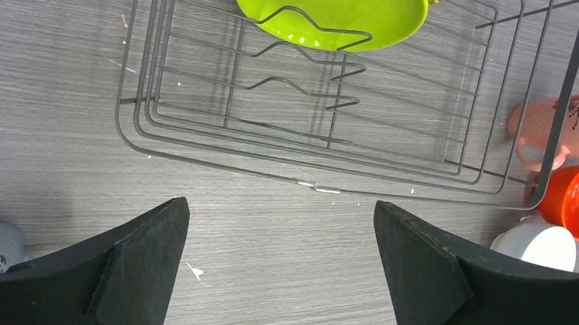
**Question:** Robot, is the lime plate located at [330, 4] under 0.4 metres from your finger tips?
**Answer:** yes

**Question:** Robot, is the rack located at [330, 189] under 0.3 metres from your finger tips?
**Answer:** yes

